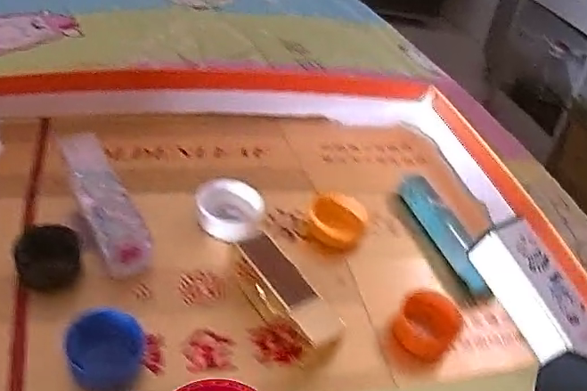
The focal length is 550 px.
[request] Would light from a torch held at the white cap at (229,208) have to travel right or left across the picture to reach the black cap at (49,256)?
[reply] left
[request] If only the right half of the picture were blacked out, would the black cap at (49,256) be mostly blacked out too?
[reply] no
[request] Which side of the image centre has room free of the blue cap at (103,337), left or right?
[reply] right
